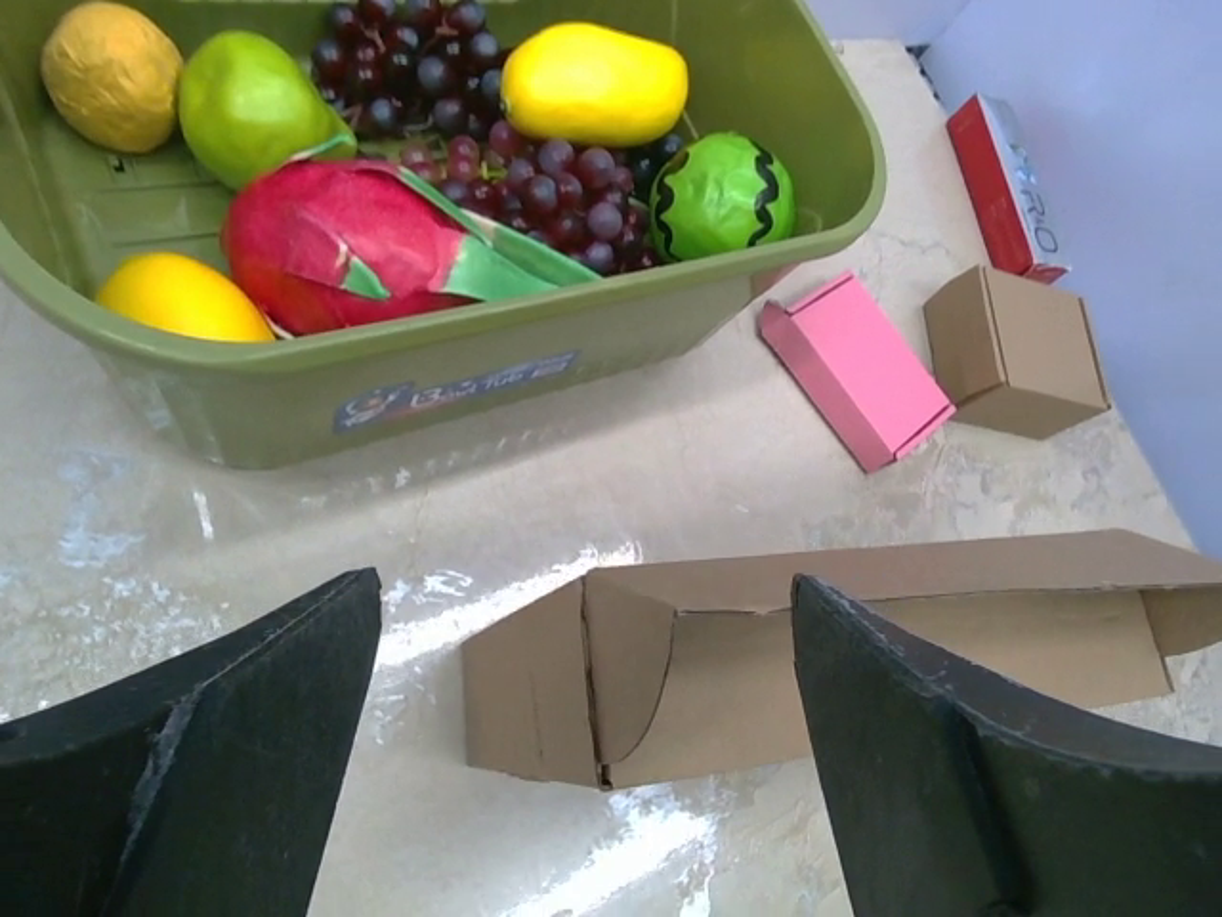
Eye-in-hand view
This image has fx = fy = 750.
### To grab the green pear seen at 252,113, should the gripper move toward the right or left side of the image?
Left.

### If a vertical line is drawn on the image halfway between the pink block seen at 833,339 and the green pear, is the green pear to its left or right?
Left.

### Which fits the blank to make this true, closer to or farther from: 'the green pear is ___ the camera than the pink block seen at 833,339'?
Closer to.

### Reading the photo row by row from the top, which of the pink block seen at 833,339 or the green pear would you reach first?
The green pear.

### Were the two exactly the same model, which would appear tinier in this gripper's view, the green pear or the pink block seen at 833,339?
The pink block.

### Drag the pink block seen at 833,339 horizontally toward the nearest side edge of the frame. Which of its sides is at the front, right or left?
Right.

